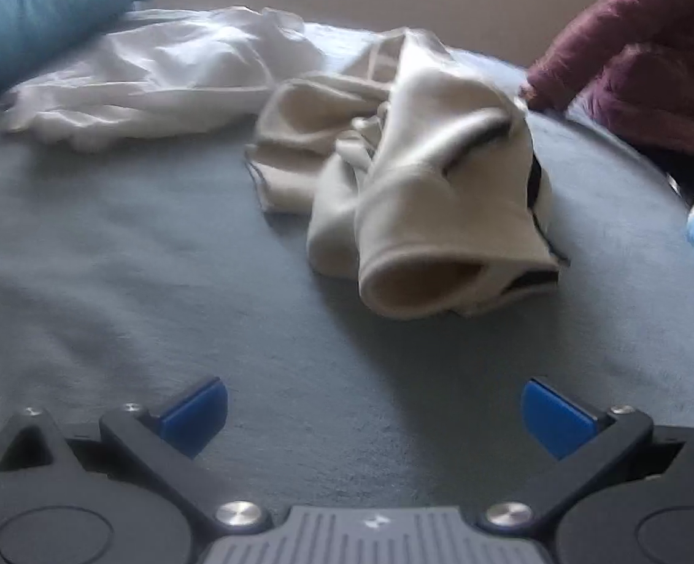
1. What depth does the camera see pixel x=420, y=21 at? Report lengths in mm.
1404 mm
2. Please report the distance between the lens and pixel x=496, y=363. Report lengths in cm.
30.3 cm
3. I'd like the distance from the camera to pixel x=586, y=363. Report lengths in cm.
31.6 cm
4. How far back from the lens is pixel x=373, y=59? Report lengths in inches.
18.2 in
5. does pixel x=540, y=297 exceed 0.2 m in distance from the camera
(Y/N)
Y
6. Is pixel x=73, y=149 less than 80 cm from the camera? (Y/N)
Y
